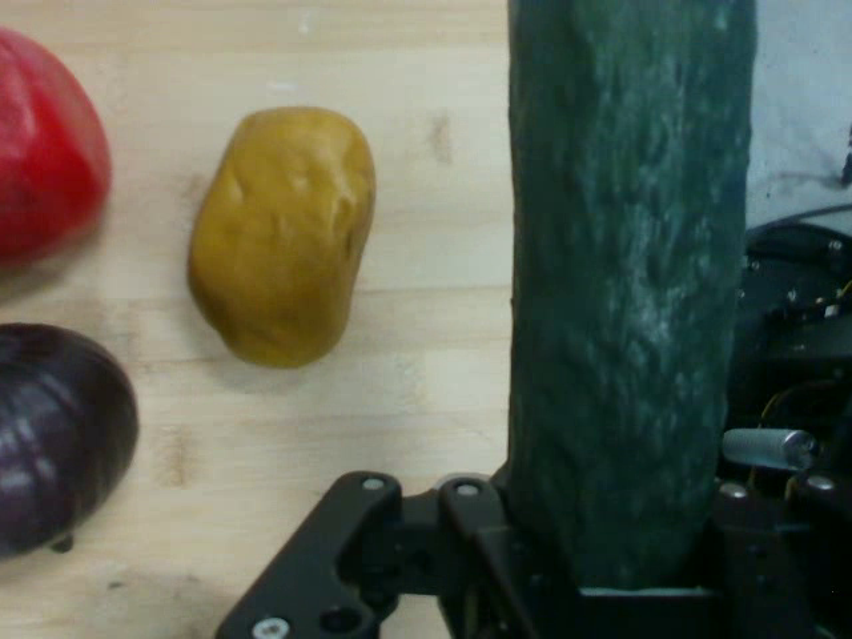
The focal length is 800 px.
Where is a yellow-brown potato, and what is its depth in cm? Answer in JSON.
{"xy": [284, 234], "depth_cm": 26.7}
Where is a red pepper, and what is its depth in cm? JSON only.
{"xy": [39, 145], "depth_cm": 26.0}
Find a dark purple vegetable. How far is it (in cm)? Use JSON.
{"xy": [53, 433], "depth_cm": 24.0}
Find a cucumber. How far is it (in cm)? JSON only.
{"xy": [627, 280], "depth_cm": 10.6}
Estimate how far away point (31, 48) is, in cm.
27.3
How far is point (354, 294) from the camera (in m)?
0.314
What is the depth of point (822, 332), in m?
0.737
